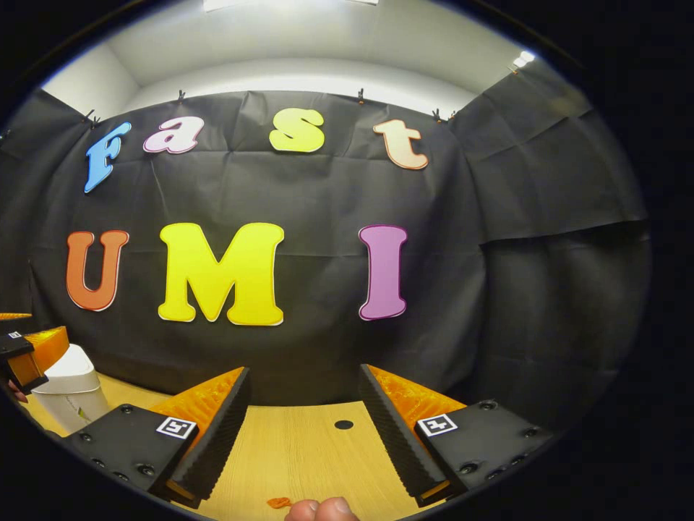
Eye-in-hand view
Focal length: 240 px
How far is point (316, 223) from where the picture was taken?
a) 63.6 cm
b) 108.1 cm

a

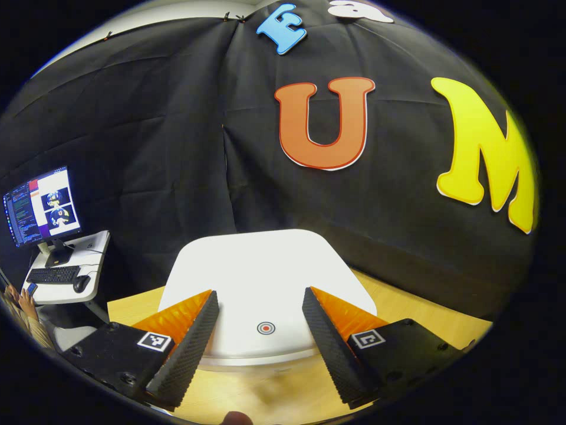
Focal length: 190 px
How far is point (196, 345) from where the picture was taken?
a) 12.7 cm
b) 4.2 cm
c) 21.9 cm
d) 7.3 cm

d

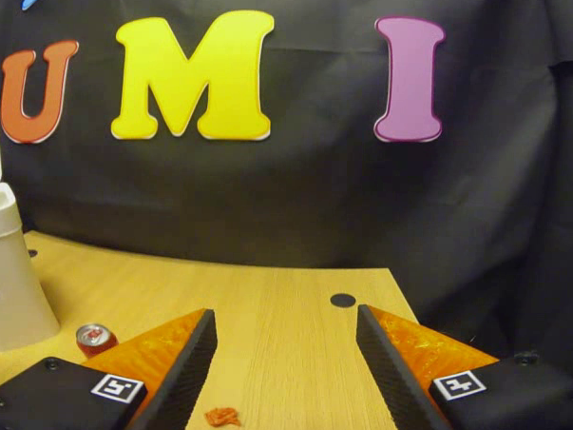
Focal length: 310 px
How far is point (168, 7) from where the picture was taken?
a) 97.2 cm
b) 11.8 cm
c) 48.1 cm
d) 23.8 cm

c

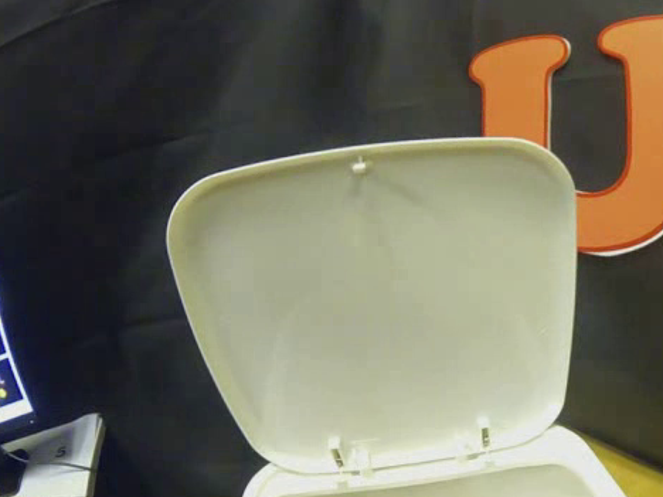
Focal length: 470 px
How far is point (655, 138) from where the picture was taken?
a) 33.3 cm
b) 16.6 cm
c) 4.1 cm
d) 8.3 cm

a

